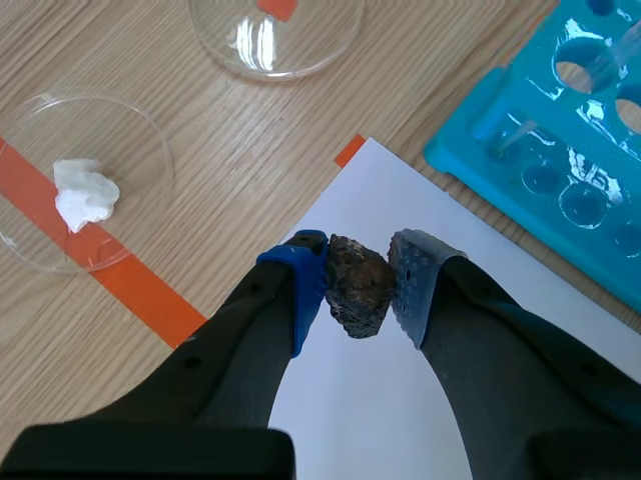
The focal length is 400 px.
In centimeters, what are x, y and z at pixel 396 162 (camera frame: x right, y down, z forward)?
(3.5, -4.2, 19.4)

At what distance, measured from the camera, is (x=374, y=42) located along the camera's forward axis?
206 mm

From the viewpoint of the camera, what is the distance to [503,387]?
8.7cm

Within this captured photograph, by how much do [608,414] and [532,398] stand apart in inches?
0.66

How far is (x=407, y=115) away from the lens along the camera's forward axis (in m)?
0.199

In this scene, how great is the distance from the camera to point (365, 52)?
0.205 meters

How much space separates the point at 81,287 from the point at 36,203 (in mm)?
49

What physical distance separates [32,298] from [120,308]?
0.043 m

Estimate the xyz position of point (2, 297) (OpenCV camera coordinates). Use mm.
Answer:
(-151, 24, 183)

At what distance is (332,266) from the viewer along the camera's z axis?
139mm

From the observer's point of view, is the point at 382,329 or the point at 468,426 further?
the point at 382,329

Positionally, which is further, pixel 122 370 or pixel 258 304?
pixel 122 370

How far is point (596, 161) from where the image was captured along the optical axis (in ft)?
0.414

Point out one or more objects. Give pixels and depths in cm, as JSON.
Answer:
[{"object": "clamped mineral", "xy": [358, 294], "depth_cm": 13.5}, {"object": "blue rack", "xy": [472, 149], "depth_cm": 17.9}, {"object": "petri dish", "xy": [301, 59], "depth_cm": 20.4}, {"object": "white paper", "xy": [440, 200], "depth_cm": 19.0}, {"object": "white sheet", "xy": [373, 420], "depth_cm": 17.2}]

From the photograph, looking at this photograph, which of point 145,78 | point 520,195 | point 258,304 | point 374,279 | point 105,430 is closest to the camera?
point 105,430

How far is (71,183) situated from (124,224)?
1.11 inches

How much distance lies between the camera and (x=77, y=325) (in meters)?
0.181

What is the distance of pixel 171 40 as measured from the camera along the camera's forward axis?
207mm
